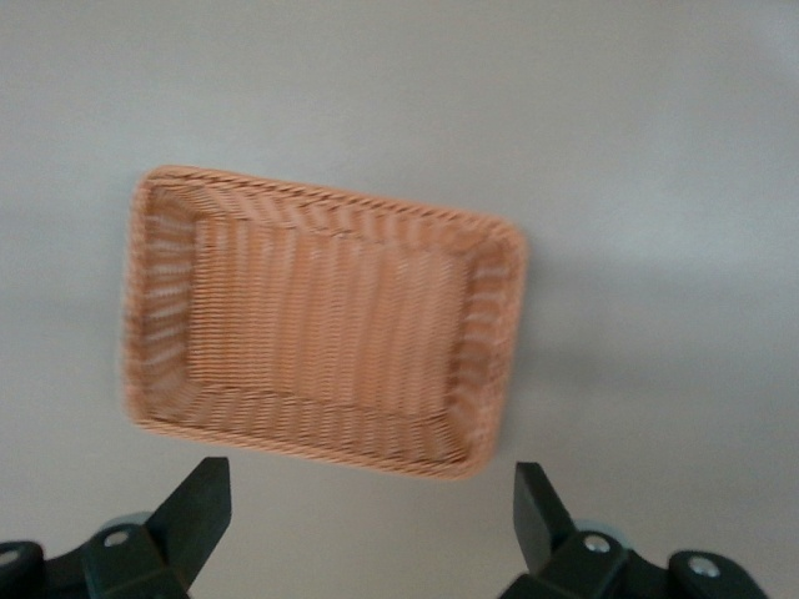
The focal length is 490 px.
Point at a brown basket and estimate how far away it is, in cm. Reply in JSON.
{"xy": [306, 321], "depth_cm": 48.8}
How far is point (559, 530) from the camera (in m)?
0.115
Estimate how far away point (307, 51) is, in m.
0.454
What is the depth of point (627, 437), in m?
0.513
